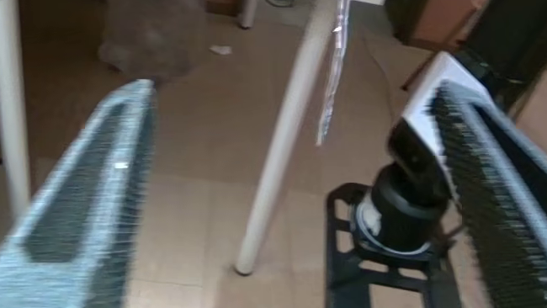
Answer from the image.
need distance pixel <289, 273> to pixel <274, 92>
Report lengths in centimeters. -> ~65.2 centimeters
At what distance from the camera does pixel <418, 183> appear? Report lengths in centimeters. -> The depth is 55.9 centimeters.
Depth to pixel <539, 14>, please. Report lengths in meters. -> Approximately 0.463 meters.
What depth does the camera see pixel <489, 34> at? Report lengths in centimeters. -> Approximately 49.6 centimeters.
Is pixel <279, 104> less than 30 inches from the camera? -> No.
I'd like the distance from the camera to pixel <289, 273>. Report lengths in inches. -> It's roughly 48.3 inches from the lens.
